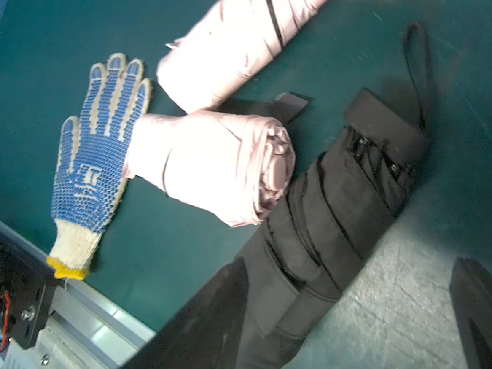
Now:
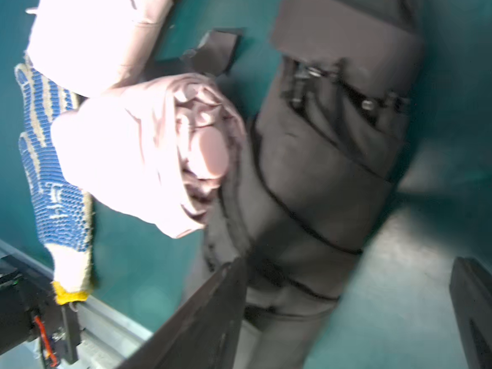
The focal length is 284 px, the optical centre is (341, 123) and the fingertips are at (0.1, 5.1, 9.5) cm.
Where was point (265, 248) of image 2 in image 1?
[315, 238]
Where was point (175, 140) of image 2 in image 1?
[262, 159]
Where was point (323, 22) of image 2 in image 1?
[377, 118]
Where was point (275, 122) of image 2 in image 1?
[341, 163]
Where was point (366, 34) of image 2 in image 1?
[401, 130]
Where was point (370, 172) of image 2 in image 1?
[387, 206]
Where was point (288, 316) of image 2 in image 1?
[315, 292]
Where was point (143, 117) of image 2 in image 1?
[244, 138]
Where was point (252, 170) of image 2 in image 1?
[318, 189]
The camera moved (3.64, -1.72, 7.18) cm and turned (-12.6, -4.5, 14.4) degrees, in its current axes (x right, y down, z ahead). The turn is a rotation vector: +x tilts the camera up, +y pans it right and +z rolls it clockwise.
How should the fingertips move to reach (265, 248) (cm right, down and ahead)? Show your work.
Same point in image 1: (315, 238)
Lens distortion: small
Without the rotation = (315, 238) rotated by (12.6, 4.5, -14.4) degrees = (358, 171)
Disparity in x = 358 - 265 = 93 px
Pixels from centre = 358 - 341 = 17 px
Depth = (focal length × move right - pixels from centre × move ahead) / disparity = (284 × 3.64 - 17 × 7.18) / 93 = (1033.76 - 122.06) / 93 = 911.7 / 93 = 9.8 cm
Right of the camera ≈ -2.6 cm
Down from the camera ≈ 4.0 cm
Offset = (right, down, depth) - fingertips = (-2.6, 4.0, 9.8) - (0.1, 5.1, 9.5) = (-2.7, -1.1, 0.3) cm
If I closed now, would that point be between the fingertips? maybe
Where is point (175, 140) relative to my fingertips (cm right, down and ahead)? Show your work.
Same point in image 1: (262, 159)
Lens distortion: small
Without the rotation = (262, 159) rotated by (12.6, 4.5, -14.4) degrees = (289, 112)
Disparity in x = 289 - 175 = 114 px
Pixels from centre = 289 - 341 = -52 px
Depth = (focal length × move right - pixels from centre × move ahead) / disparity = (284 × 3.64 - (-52) × 7.18) / 114 = (1033.76 - (-373.36)) / 114 = 1407.12 / 114 = 12.3 cm
Right of the camera = (x - centre x) × depth / focal length = (175 - 341) × 12.3 / 284 = -7.2 cm
Down from the camera = (y - centre y) × depth / focal length = (140 - 123) × 12.3 / 284 = 0.7 cm
Offset = (right, down, depth) - fingertips = (-7.2, 0.7, 12.3) - (0.1, 5.1, 9.5) = (-7.3, -4.4, 2.8) cm
If I closed now, would that point be between the fingertips? no
